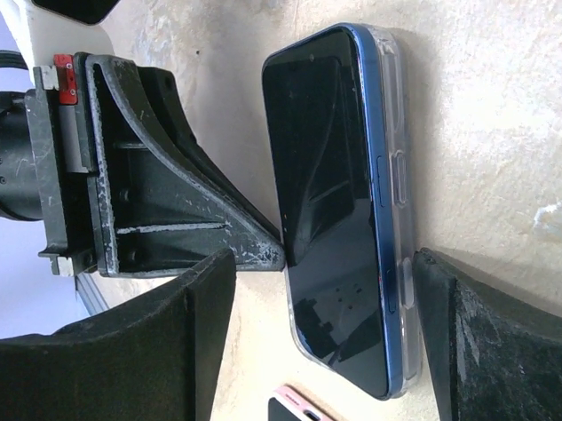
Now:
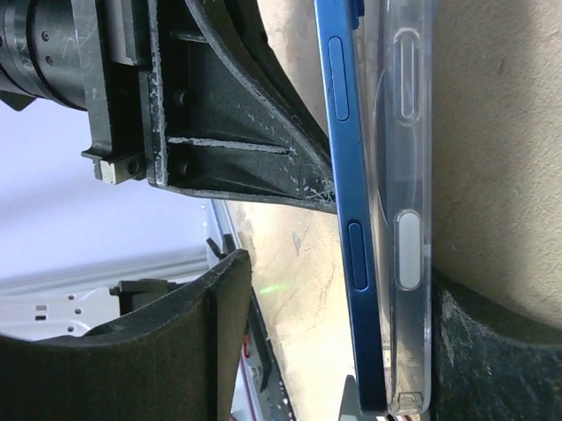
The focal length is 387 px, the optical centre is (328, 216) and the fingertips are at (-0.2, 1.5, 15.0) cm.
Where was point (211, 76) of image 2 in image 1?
[150, 174]
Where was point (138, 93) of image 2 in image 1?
[87, 196]
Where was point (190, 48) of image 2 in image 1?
[130, 154]
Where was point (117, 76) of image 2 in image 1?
[67, 185]
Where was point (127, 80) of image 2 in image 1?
[74, 188]
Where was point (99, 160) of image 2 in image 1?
[57, 257]
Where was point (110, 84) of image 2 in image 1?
[64, 191]
